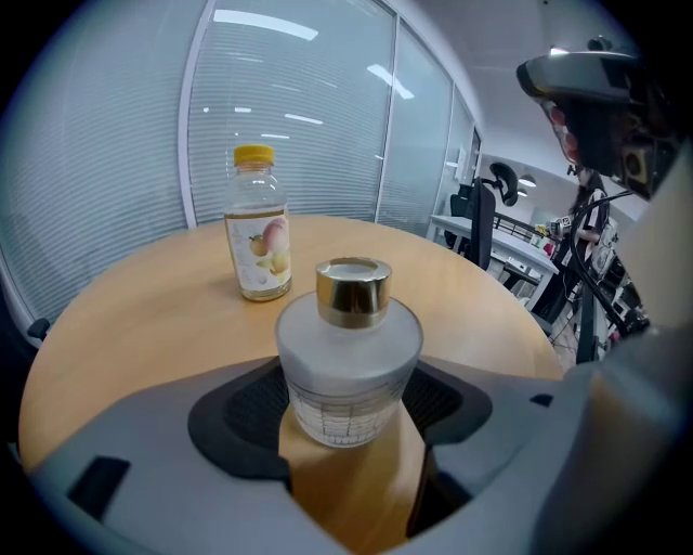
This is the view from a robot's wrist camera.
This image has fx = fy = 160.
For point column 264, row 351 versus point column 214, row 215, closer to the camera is point column 264, row 351.
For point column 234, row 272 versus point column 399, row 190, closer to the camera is point column 234, row 272.
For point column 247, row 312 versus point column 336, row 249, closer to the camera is point column 247, row 312.
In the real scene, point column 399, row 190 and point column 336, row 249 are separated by 114.7cm, point to point.
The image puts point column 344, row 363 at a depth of 5.4cm.
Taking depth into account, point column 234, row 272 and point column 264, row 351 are 17.3cm apart.
